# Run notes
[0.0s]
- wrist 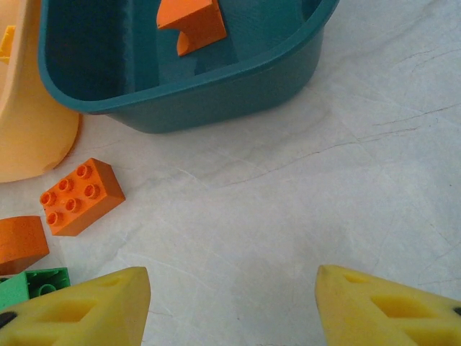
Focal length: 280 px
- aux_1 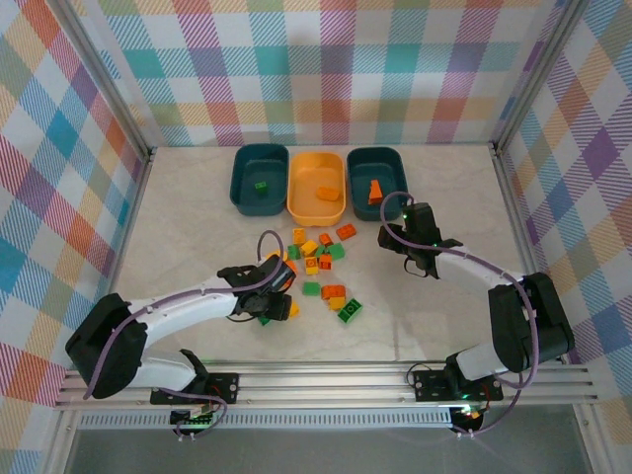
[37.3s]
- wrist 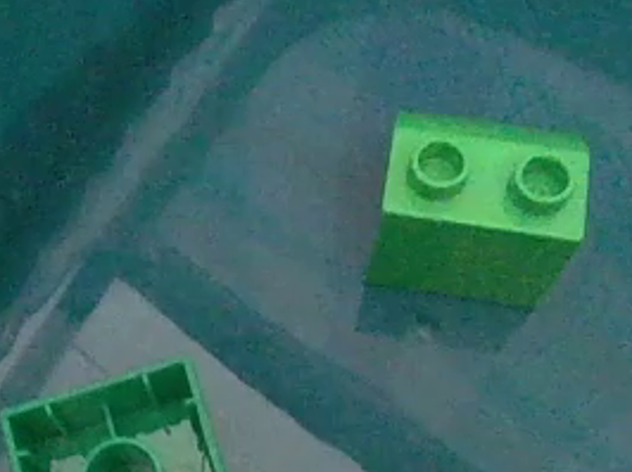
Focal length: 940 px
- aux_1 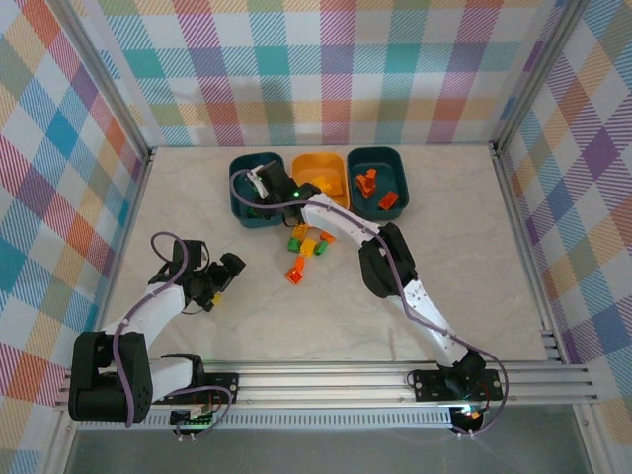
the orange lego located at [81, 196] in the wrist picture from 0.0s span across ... 35 mm
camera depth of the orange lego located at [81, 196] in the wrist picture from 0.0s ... 184 mm
